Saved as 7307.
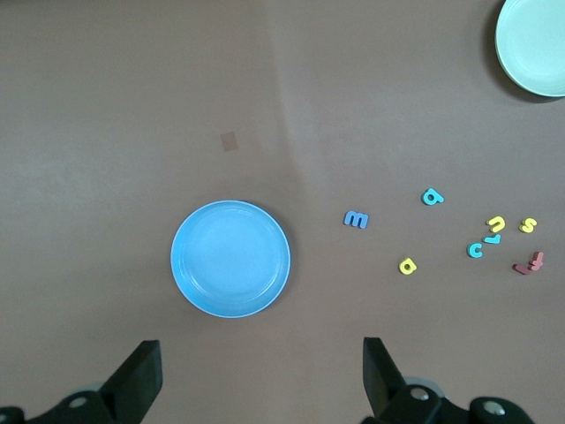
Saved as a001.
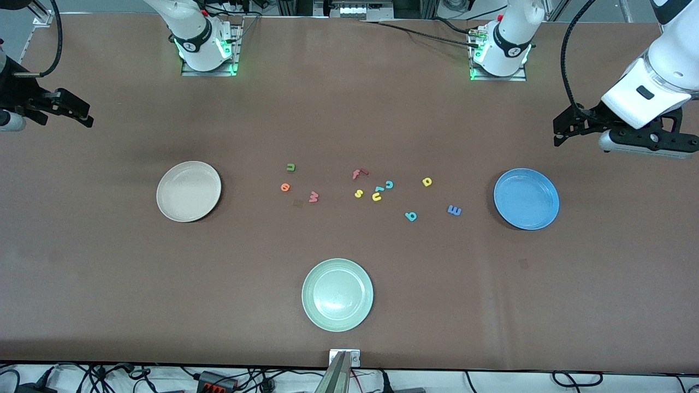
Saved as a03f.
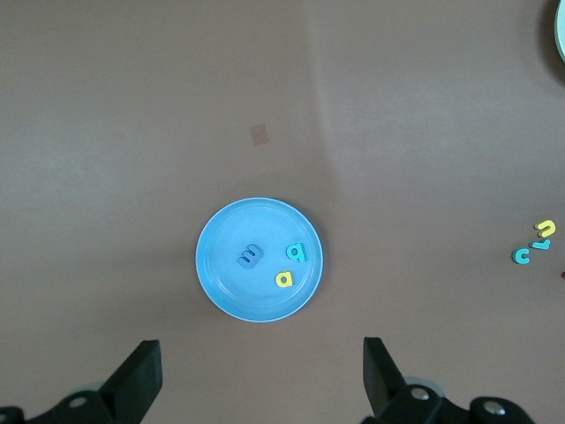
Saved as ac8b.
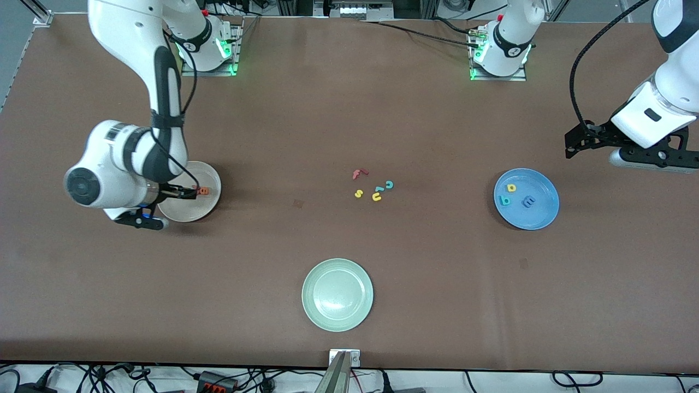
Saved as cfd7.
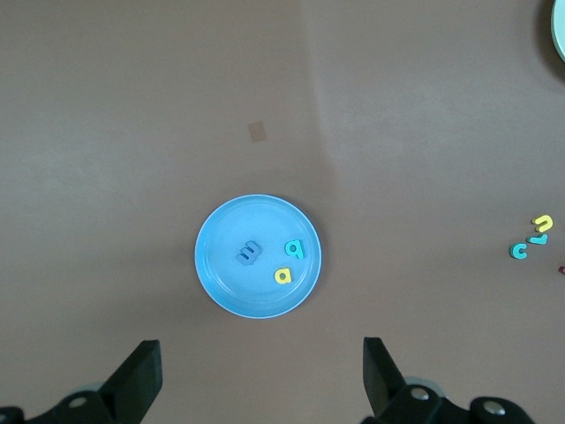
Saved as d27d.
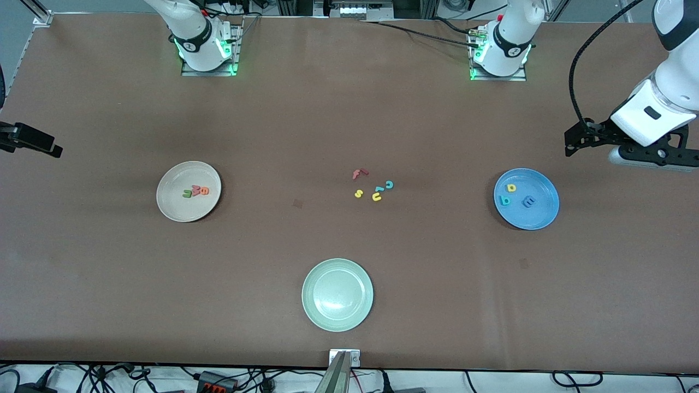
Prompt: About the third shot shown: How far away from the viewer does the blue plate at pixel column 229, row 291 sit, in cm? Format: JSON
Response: {"answer_cm": 55.3}

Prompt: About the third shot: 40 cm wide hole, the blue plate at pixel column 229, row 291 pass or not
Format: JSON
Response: {"answer": true}

